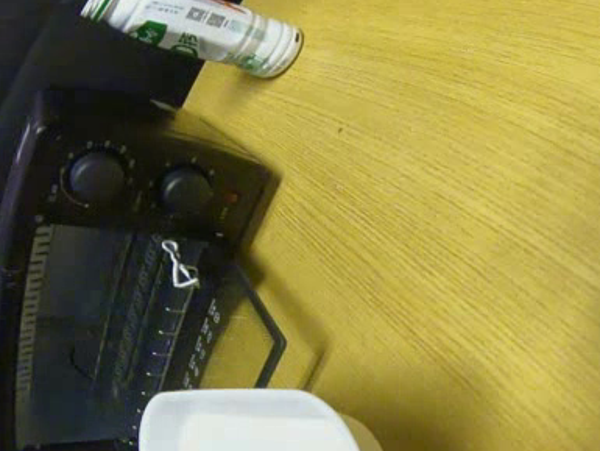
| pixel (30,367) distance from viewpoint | 14.2 in |
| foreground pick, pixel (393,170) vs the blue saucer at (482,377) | not in frame |
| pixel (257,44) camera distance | 16.3 in |
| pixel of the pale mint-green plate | pale mint-green plate not visible |
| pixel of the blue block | not in this picture |
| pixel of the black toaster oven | (111,259) |
